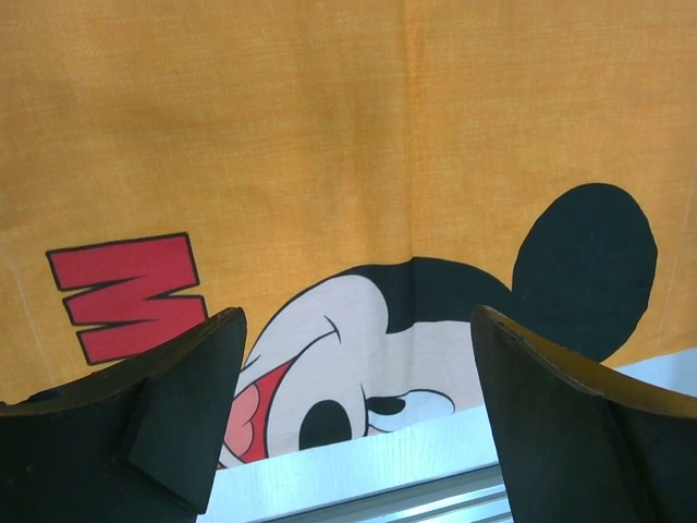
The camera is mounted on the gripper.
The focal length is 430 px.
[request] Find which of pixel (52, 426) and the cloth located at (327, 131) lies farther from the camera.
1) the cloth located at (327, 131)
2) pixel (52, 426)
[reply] 1
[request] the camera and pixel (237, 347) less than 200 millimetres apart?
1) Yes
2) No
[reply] 1
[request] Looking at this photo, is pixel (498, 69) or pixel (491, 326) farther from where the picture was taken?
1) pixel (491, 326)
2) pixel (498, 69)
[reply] 2
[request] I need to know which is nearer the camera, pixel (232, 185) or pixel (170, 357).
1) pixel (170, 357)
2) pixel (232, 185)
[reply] 1
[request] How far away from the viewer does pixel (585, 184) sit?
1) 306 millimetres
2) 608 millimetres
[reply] 1
